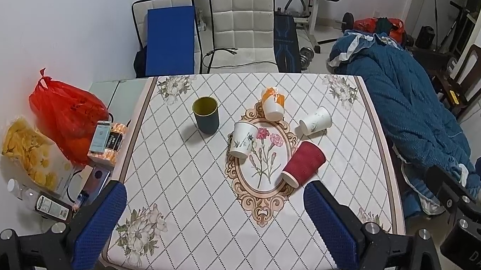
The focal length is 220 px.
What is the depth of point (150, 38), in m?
1.220
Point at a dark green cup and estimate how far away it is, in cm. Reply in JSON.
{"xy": [206, 114], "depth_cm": 64.7}
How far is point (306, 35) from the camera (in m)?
2.159
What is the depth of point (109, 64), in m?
1.039
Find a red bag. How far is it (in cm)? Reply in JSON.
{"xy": [65, 113], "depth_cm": 57.7}
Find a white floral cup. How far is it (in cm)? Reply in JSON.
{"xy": [241, 140], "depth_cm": 58.3}
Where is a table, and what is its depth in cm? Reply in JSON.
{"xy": [198, 232], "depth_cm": 50.0}
